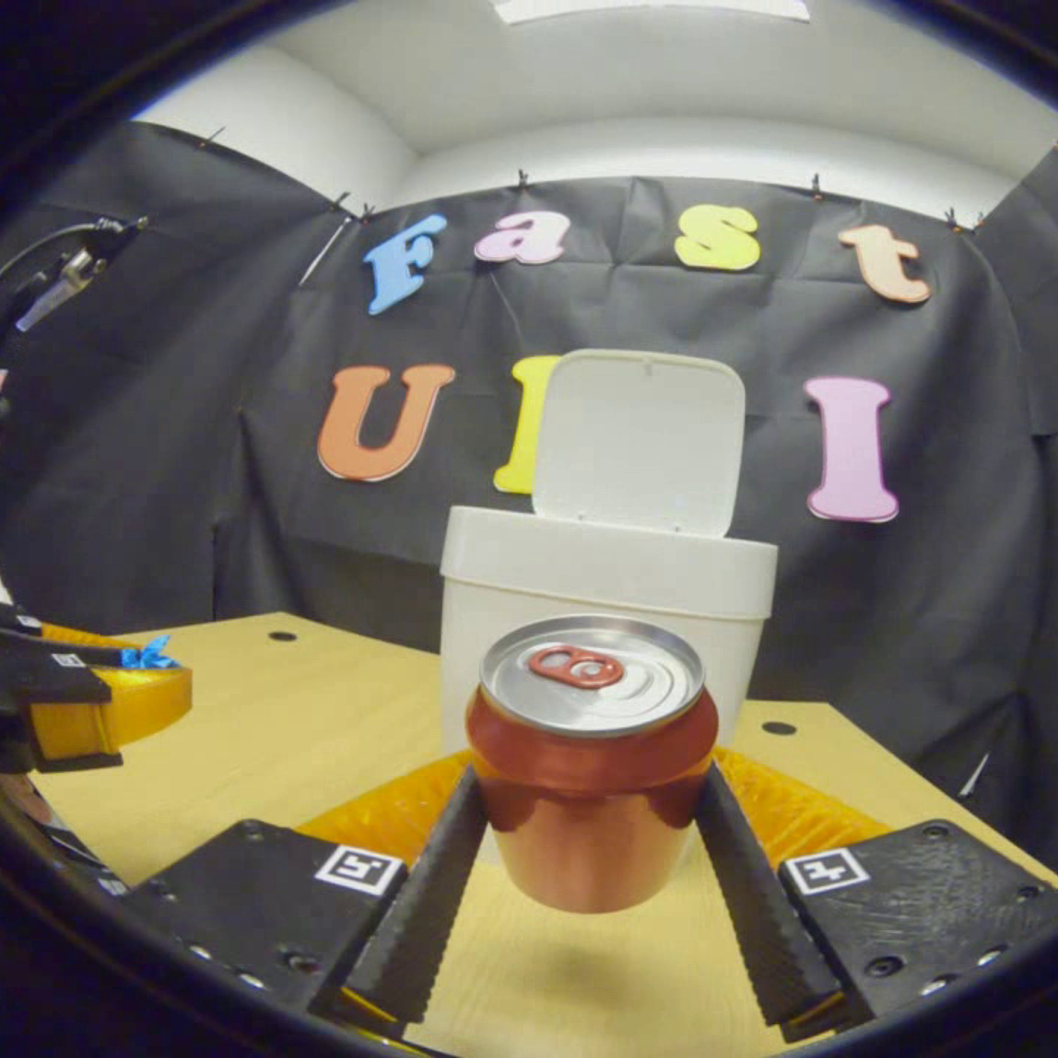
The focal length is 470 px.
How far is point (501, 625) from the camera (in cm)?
26.3
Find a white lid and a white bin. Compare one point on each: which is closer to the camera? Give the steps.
White lid: pixel (642, 413), depth ≈ 43.4 cm
White bin: pixel (623, 553), depth ≈ 25.3 cm
Comparison: 25.3 < 43.4
Closer to the camera: white bin
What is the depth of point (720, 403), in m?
0.42
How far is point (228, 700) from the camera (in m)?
0.43
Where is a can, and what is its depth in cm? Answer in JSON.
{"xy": [589, 722], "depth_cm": 9.5}
